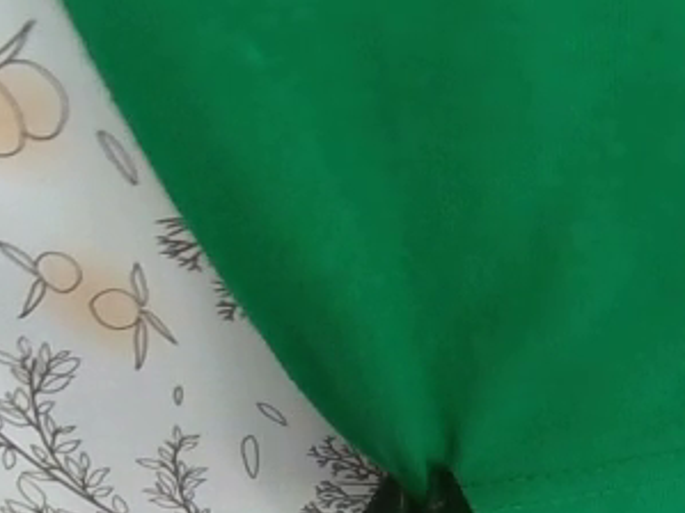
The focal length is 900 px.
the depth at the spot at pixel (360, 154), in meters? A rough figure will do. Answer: Roughly 0.12m from the viewpoint.
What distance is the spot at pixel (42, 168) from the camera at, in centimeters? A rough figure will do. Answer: It's 12cm away.
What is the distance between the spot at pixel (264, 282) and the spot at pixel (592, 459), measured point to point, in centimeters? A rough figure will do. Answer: About 6cm, straight-line.
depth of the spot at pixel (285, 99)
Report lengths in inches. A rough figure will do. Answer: About 4in.
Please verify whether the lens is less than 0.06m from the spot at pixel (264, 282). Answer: No.
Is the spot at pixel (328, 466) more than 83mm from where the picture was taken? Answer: Yes.
